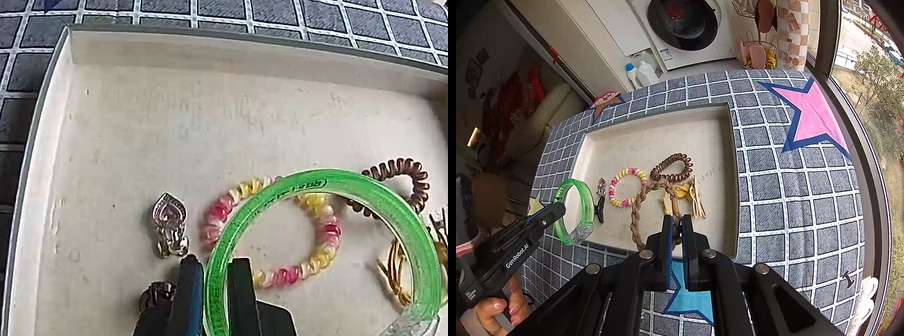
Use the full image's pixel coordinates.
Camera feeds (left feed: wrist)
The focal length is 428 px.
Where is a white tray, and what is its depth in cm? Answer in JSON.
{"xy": [212, 111], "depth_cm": 26.2}
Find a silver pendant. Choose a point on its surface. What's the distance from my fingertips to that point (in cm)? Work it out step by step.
Where the fingertips would meet: at (215, 272), depth ≈ 13.1 cm
Silver pendant: at (169, 222), depth ≈ 21.6 cm
Forward = object depth - fingertip depth = 21.6 - 13.1 = 8.5 cm
Right of the fingertips ≈ -2.4 cm
Down from the fingertips ≈ -0.4 cm
Distance = √(forward² + right² + down²) = √(8.5² + (-2.4)² + (-0.4)²) = 8.8 cm
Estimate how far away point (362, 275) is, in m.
0.222
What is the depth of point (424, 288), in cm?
12.4
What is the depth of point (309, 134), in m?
0.265
